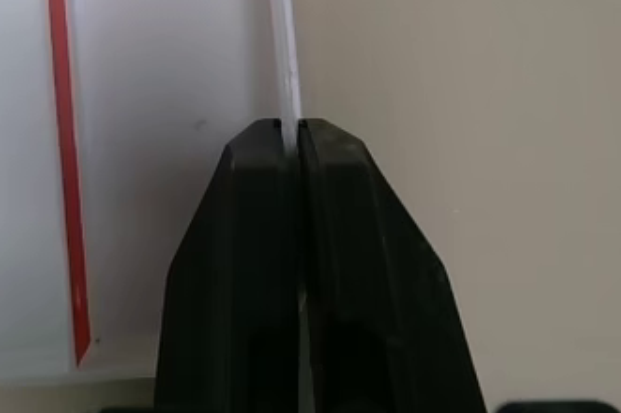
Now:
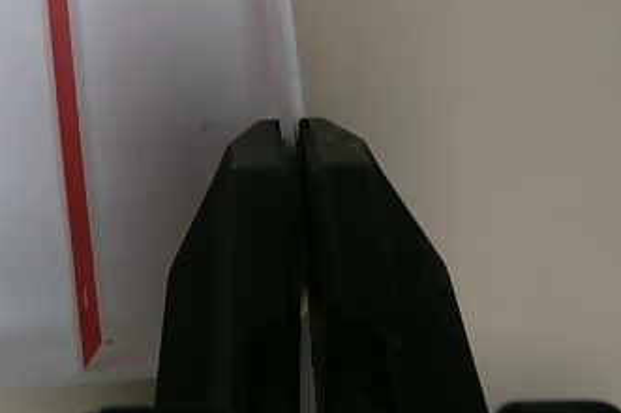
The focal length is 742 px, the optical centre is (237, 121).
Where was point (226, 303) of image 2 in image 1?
on the gripper
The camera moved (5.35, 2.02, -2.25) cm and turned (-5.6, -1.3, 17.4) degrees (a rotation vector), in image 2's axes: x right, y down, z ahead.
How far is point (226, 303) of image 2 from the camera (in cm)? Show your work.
Same point in image 1: it moves with the camera, so can't triangulate
Depth: about 7.9 cm
